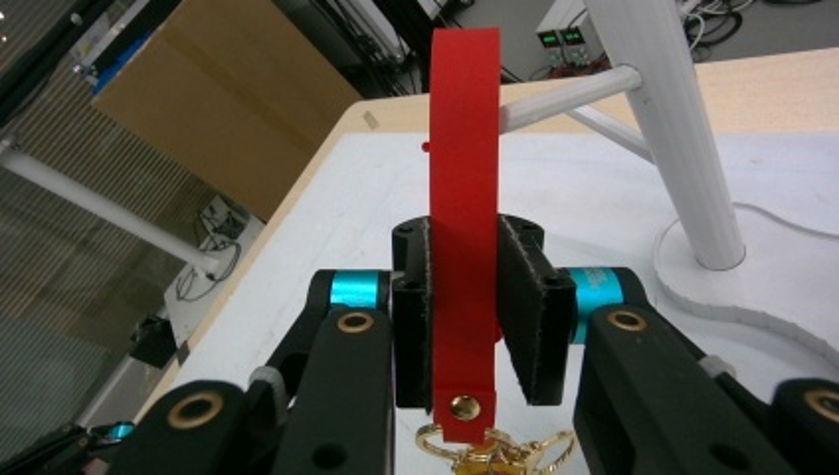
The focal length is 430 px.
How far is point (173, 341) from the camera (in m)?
1.963
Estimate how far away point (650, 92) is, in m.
0.130
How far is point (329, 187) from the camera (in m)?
0.533
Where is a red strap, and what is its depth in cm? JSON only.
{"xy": [464, 54], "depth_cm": 9.6}
